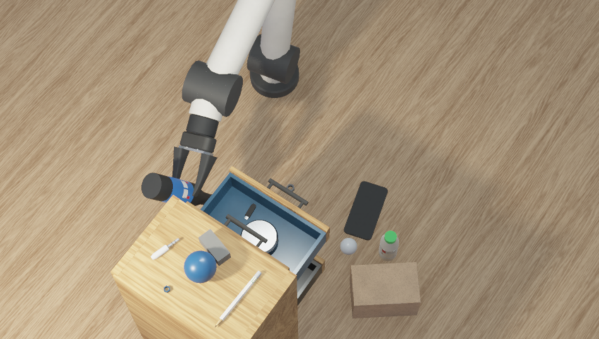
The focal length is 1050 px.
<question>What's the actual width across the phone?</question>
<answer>~7 cm.</answer>
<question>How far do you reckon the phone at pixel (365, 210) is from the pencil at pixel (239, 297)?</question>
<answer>~66 cm.</answer>
